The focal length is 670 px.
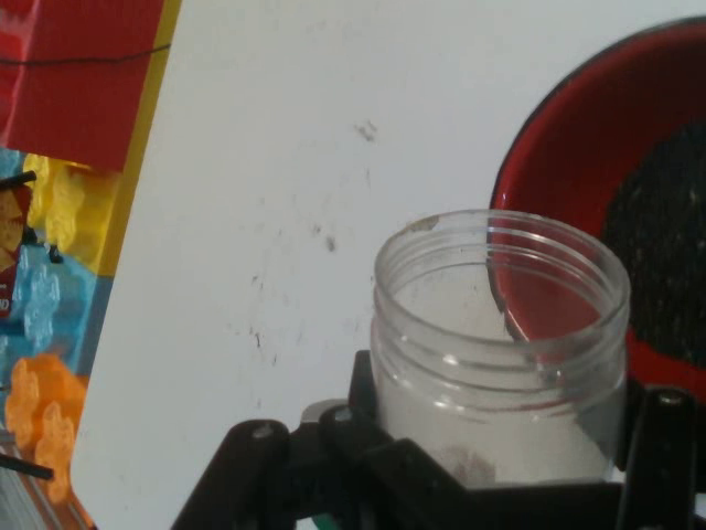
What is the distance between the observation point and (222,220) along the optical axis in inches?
21.71

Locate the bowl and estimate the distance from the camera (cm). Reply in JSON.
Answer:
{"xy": [574, 166], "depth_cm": 30.1}

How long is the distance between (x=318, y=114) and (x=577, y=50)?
196 millimetres

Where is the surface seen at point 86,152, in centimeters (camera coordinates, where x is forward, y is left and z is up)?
(84.4, 33.8, 13.8)

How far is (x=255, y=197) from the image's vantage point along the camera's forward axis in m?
0.522

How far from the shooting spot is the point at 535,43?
0.362m

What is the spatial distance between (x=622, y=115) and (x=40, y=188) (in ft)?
2.966

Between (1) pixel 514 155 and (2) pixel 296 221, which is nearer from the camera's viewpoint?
(1) pixel 514 155

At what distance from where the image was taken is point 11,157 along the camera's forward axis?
42.68 inches

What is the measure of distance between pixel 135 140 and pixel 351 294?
558mm

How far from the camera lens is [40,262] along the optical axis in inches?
38.54

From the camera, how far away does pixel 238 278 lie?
52.5cm

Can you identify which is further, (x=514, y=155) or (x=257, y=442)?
(x=514, y=155)

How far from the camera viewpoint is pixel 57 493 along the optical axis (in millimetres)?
839

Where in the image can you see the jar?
(499, 343)

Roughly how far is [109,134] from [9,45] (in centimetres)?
14.6

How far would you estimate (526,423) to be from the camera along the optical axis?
0.144 metres

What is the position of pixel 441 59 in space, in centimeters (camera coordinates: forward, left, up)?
(40.6, -5.2, 12.4)

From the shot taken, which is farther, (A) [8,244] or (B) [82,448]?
(A) [8,244]
